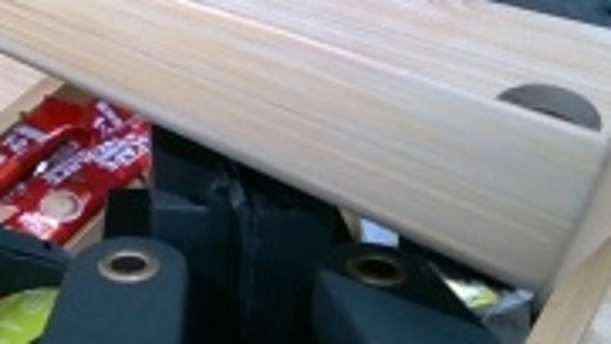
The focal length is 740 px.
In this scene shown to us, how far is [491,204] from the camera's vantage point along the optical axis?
67mm

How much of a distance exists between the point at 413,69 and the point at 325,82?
14.17 inches

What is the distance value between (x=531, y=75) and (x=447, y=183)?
36.9cm

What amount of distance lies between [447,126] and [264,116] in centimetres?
1.8

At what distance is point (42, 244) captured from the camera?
0.227 metres

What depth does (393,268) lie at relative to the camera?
0.265 feet

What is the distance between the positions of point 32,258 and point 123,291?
167 mm

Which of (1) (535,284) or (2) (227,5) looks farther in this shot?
(2) (227,5)

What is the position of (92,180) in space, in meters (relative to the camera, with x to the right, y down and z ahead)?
(-0.079, 0.003, 0.266)

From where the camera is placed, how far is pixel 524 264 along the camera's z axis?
0.066 meters

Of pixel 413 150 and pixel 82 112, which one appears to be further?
pixel 82 112

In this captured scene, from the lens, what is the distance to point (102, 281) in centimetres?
7.0

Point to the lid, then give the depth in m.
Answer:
(146, 62), 0.079 m

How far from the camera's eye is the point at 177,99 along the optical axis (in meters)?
0.078

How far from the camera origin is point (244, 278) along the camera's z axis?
0.083m

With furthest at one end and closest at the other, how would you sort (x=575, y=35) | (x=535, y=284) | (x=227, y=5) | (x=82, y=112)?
(x=227, y=5)
(x=575, y=35)
(x=82, y=112)
(x=535, y=284)

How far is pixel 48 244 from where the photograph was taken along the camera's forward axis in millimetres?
230

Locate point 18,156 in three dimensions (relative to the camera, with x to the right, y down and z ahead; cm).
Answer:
(-11.3, -0.6, 27.5)
